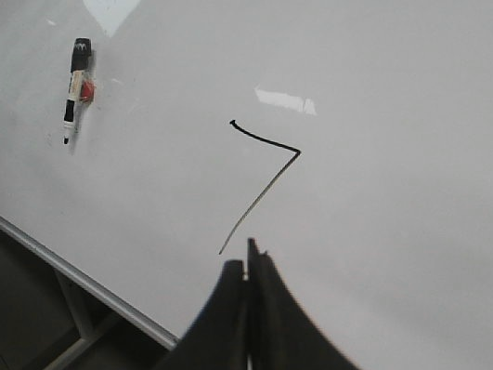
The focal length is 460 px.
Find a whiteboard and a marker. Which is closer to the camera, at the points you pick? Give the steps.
Whiteboard: pixel (395, 67), depth ~ 39.3 cm
Marker: pixel (81, 53), depth ~ 60.3 cm
Depths: 39.3 < 60.3
Answer: whiteboard
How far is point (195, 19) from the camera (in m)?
0.52
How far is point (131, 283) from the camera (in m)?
0.56
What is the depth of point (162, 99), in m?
0.55
